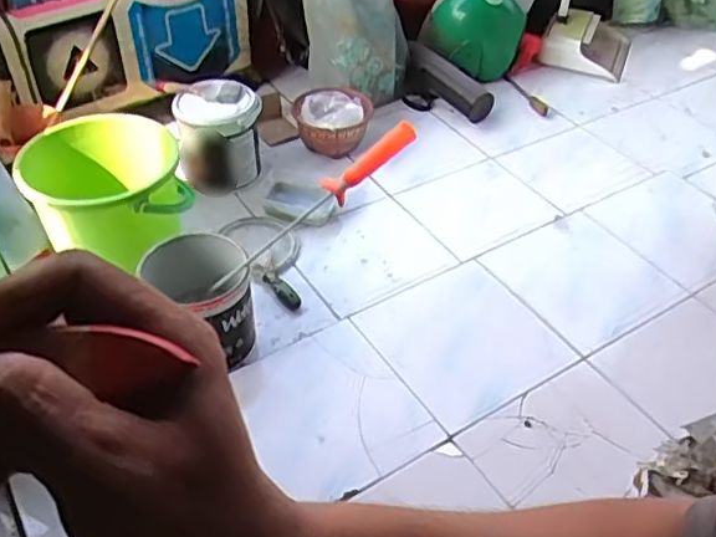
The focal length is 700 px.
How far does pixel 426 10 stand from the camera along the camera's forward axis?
2.075 m

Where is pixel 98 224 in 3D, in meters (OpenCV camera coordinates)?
(-0.454, -0.077, 1.224)

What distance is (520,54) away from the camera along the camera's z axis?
2.101 m

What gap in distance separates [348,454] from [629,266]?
0.694m

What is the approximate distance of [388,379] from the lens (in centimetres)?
115.7

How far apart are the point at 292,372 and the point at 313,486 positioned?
21.5 cm

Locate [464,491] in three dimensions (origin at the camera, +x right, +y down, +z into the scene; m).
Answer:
(0.157, 0.330, 1.030)

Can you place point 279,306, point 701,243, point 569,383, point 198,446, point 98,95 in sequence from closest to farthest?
point 198,446 < point 569,383 < point 279,306 < point 701,243 < point 98,95

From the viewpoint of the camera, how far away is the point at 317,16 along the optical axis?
183.8 cm

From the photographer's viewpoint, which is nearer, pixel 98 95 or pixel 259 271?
pixel 259 271

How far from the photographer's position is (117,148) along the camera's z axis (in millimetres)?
1381

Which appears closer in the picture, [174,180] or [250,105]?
[174,180]

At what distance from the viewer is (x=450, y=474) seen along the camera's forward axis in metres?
1.043

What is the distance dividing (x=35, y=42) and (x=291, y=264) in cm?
80.3

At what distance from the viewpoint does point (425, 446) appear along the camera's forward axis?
3.496 ft

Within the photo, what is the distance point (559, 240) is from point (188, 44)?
1.072m

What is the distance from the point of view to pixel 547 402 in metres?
1.121

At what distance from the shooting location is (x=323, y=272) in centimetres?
141.0

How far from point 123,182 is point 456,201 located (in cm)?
72.0

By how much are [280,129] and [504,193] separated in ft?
1.975

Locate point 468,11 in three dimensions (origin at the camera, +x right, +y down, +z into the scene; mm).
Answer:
(312, -728, 1990)

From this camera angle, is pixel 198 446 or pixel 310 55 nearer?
pixel 198 446

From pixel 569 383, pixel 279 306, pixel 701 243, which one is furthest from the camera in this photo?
pixel 701 243
